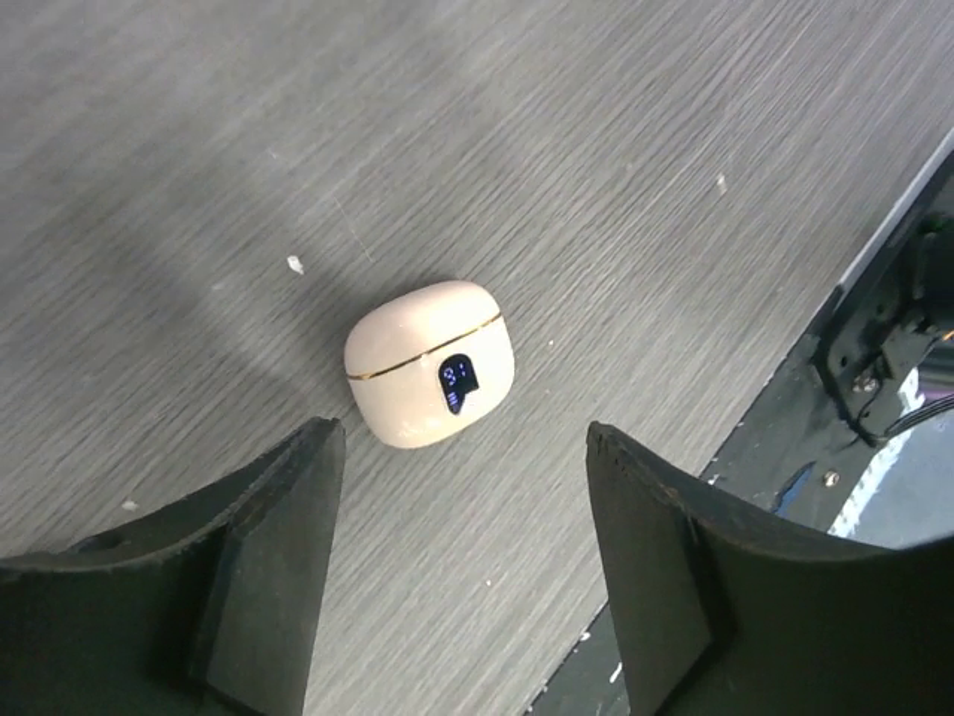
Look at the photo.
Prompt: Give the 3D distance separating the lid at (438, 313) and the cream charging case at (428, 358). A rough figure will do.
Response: about 14 mm

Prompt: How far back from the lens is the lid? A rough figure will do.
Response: about 171 mm

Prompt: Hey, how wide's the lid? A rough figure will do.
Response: about 19 mm

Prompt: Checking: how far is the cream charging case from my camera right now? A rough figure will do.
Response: about 169 mm

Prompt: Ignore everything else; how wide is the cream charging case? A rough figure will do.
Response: about 51 mm

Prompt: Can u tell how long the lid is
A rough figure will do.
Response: about 47 mm

